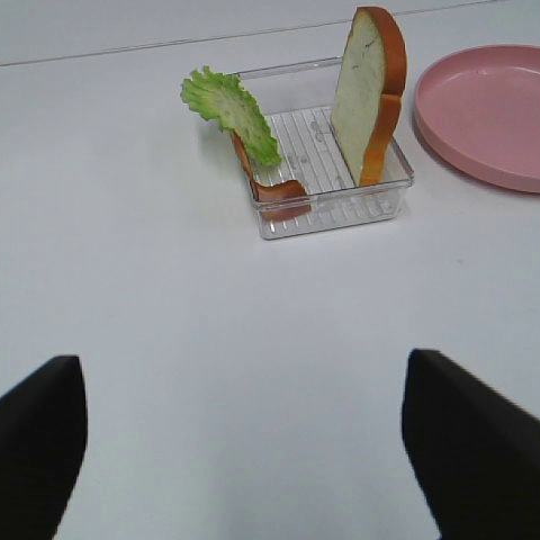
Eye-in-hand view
I'm aiming for the lettuce: left or right from here?
Answer: left
How far does the arm still need to advance before the fingertips are even with the lettuce in mm? Leave out the unit.
Answer: 427
Up or down, and how much, to bring the fingers in line with the lettuce in the wrist camera picture in mm?
Answer: 19 up
